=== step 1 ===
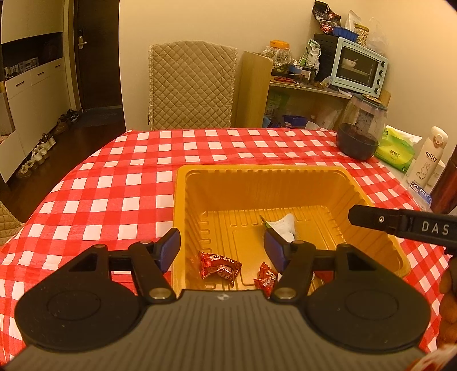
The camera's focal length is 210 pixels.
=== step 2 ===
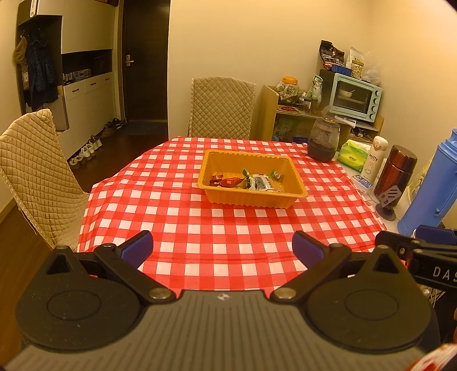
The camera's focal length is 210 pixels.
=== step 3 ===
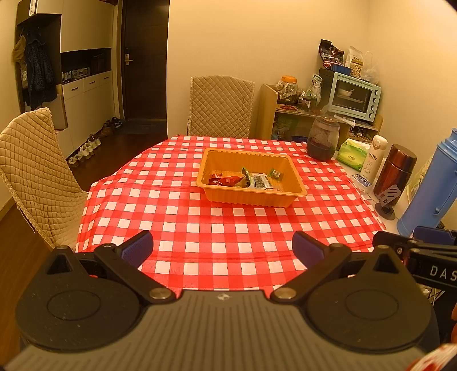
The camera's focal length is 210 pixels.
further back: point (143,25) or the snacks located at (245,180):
point (143,25)
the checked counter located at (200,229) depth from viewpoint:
47.3 centimetres
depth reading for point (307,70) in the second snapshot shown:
143.1 centimetres
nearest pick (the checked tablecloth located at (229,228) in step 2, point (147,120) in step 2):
the checked tablecloth located at (229,228) in step 2
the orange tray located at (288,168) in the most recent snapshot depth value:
63.2 centimetres
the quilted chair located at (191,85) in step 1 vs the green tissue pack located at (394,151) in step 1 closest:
the green tissue pack
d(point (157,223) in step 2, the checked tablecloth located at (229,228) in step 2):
17.0 centimetres
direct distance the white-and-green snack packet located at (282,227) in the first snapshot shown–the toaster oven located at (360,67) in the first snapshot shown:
126.6 centimetres
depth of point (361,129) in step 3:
139.4 centimetres
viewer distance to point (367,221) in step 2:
51.8 centimetres
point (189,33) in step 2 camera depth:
129.7 centimetres
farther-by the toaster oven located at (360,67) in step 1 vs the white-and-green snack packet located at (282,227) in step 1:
68.4 centimetres
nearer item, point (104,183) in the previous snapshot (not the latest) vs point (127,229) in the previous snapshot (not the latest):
point (127,229) in the previous snapshot (not the latest)
